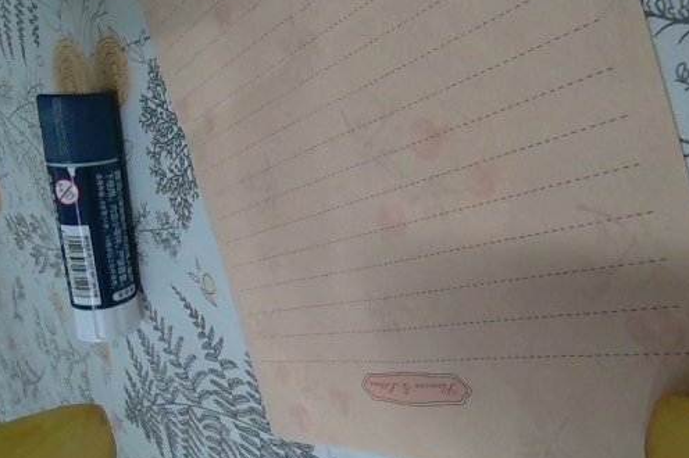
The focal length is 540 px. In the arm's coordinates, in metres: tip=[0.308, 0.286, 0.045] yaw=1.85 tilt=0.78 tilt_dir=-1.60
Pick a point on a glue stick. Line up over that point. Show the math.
Glue stick: pixel (88, 215)
Going straight down, the gripper lands at: (483, 363)
Gap right in the picture ≈ -0.157 m
Gap up in the picture ≈ 0.014 m
Picture right, in the arm's axes = (cos(yaw), sin(yaw)) = (cos(1.85), sin(1.85)) = (-0.276, 0.961)
Picture up, in the arm's axes = (-sin(yaw), cos(yaw)) = (-0.961, -0.276)
Move = gap right × picture right + gap up × picture up = -0.157 × (-0.276, 0.961) + 0.014 × (-0.961, -0.276) = (0.030, -0.155) m
Target = tip + move = (0.308, 0.286) + (0.030, -0.155) = (0.338, 0.131) m
Distance to move = √(0.030² + (-0.155)²) = 0.158 m
Lined up already (within 0.02 m)? 0.158 ≥ 0.02, so no
